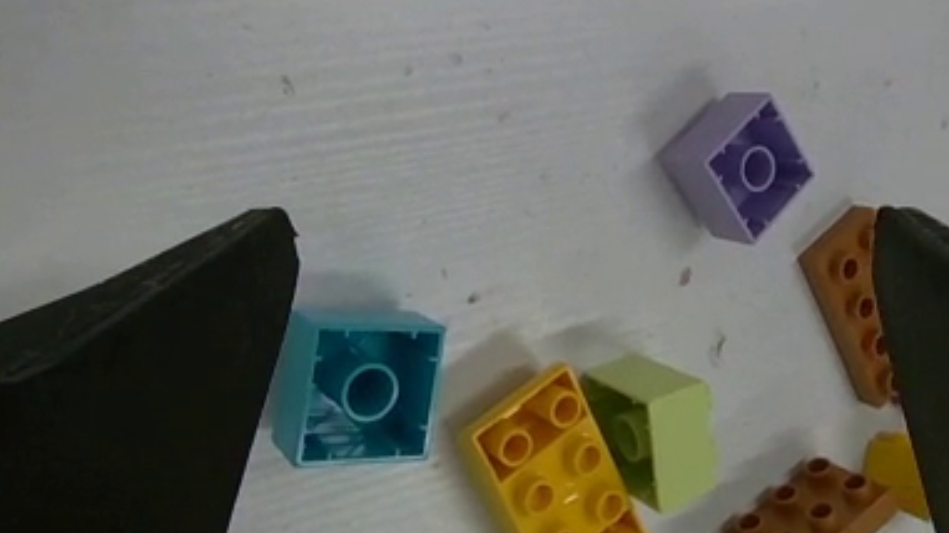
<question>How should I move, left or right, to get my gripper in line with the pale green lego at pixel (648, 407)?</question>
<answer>right</answer>
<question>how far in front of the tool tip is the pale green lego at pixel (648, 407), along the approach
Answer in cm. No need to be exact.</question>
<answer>2</answer>
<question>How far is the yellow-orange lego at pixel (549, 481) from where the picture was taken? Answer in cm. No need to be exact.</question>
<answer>25</answer>
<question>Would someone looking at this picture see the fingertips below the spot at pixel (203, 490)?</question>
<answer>no</answer>
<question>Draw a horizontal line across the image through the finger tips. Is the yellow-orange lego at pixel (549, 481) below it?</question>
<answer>yes</answer>
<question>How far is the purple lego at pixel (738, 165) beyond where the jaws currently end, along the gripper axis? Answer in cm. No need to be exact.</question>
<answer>8</answer>
